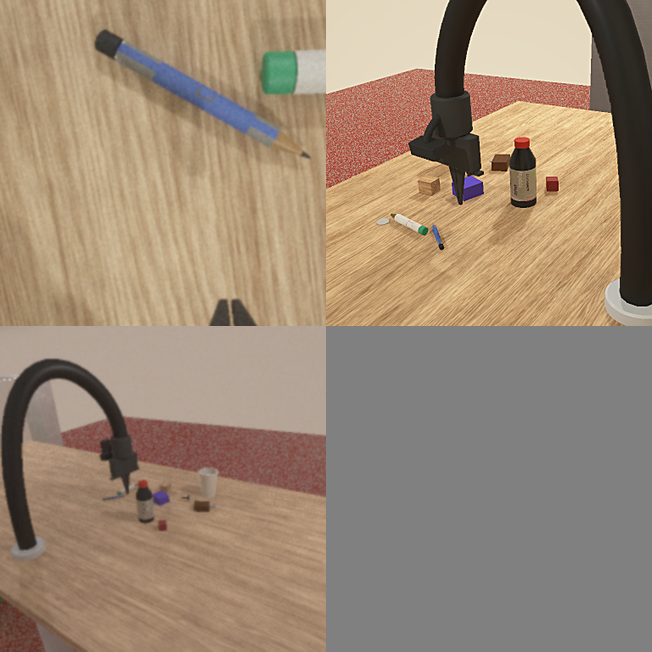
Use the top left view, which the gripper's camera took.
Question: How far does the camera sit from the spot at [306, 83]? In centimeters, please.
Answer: 13.5 cm.

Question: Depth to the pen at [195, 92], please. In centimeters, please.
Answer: The depth is 14.5 cm.

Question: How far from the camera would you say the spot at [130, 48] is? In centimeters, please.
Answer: Estimated at 14.7 cm.

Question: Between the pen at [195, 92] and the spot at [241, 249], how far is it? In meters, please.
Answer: Estimated: 0.068 m.

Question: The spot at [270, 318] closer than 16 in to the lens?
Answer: yes

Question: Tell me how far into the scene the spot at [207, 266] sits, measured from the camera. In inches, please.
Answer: Somewhere near 6.4 in.

